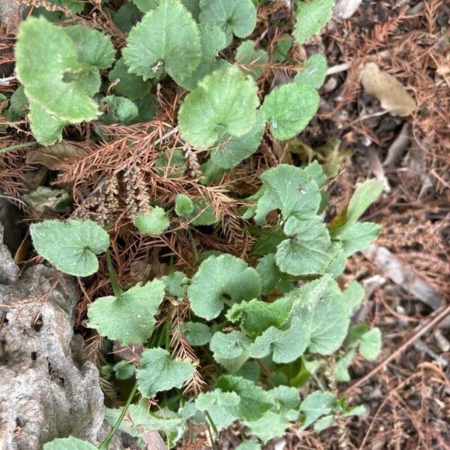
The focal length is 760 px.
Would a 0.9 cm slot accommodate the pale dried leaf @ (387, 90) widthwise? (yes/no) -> No.
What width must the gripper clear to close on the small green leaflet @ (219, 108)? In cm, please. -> Around 4.6 cm.
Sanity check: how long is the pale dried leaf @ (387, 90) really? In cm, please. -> Around 5.0 cm.
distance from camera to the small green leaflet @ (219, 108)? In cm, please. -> Around 38.4 cm.
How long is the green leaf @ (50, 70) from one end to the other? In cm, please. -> Around 5.4 cm.
